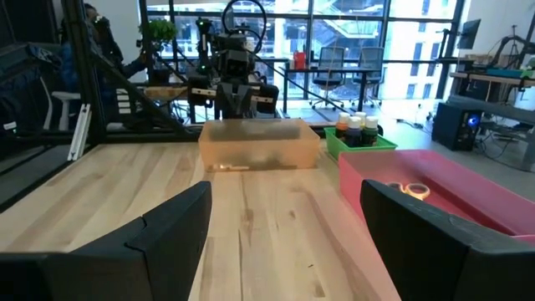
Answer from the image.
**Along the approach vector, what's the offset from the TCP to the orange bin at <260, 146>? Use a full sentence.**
In the pointing direction, the distance still to close between the jaws and the orange bin at <260, 146> is 42.5cm.

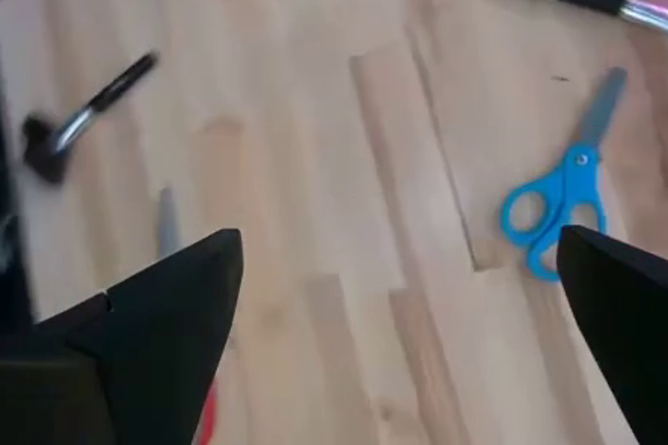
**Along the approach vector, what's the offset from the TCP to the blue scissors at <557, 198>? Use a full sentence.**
In the pointing direction, the distance still to close between the jaws and the blue scissors at <557, 198> is 16.3cm.

